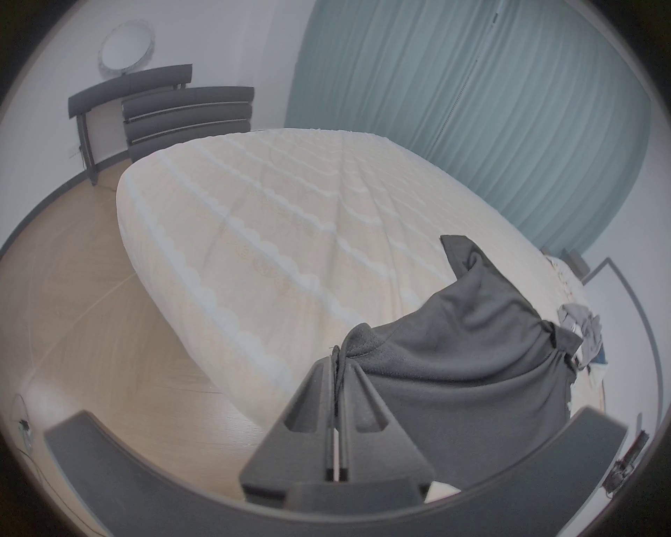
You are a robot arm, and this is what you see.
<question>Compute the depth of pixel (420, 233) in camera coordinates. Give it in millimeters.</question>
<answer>Roughly 296 mm from the viewpoint.</answer>
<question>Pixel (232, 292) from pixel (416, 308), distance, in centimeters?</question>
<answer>Roughly 18.7 cm in a straight line.</answer>
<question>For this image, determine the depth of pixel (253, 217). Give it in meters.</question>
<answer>I'd say 0.204 m.</answer>
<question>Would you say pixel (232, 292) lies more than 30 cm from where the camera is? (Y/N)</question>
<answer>N</answer>
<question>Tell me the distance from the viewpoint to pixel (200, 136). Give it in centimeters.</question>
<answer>It's 114.5 cm away.</answer>
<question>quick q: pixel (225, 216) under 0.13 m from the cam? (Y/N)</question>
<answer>N</answer>
